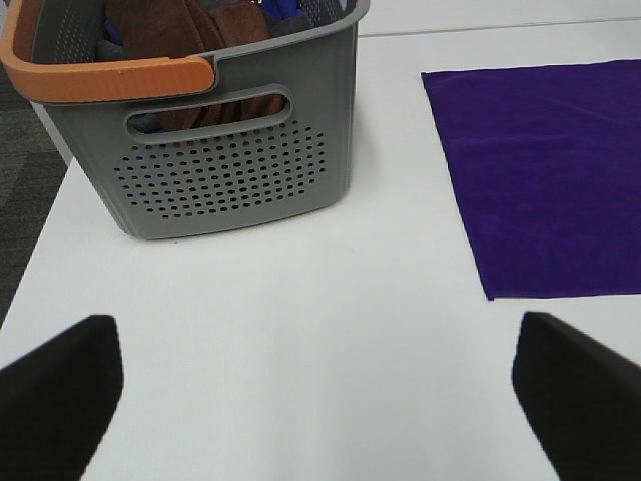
Give me the range from the camera to the point at x=184, y=227. Use cm.
roughly 46.1 centimeters
Checking: how far is the point at x=594, y=408 from my camera right now? Use cm.
roughly 9.2 centimeters
The point at x=396, y=140 and the point at x=620, y=378: which one is nearer to the camera?
the point at x=620, y=378
How far apart, point to point, are the point at x=552, y=356 and the point at x=594, y=408? Use cm.
roughly 1.4 centimeters
How far away from the viewer does the point at x=272, y=97 sit? Use cm.
roughly 37.5 centimeters
Kindly provide the distance between the point at x=620, y=378 and the point at x=396, y=140. Use cm.
roughly 47.4 centimeters
